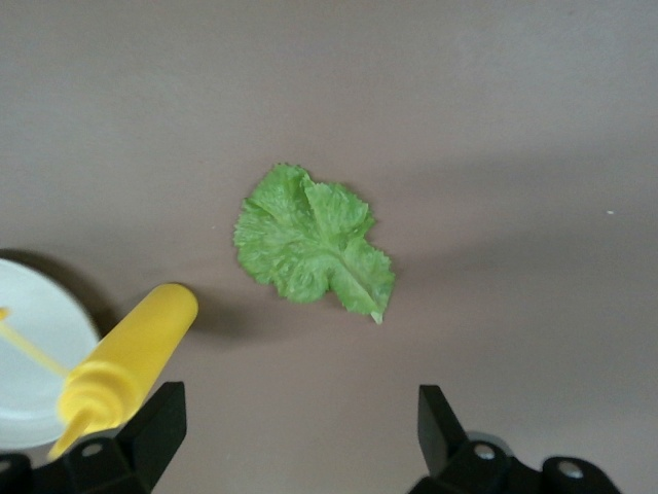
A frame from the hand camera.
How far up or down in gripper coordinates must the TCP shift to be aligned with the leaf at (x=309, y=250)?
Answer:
Up by 0.036 metres
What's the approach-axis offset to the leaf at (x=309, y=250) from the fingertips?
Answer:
Roughly 0.195 metres
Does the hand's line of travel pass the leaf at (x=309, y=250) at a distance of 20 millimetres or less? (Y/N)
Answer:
N
